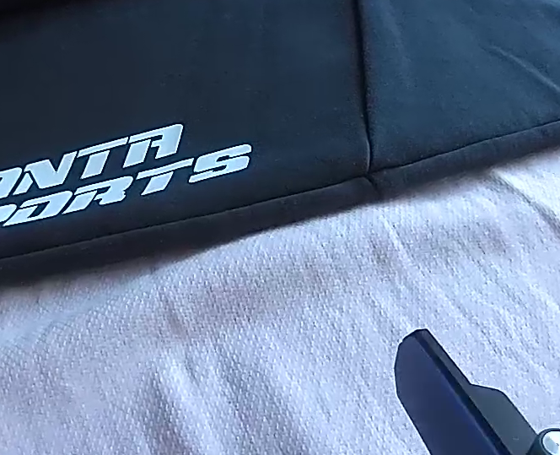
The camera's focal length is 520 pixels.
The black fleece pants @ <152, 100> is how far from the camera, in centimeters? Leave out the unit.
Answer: 22.4
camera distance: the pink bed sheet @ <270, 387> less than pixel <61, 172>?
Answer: Yes
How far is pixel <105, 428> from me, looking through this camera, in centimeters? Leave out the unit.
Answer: 13.8
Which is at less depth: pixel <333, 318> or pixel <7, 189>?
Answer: pixel <333, 318>
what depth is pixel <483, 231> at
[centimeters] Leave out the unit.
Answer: 17.6
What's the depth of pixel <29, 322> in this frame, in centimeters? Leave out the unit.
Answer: 15.8
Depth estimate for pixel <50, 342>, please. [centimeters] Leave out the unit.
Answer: 15.4
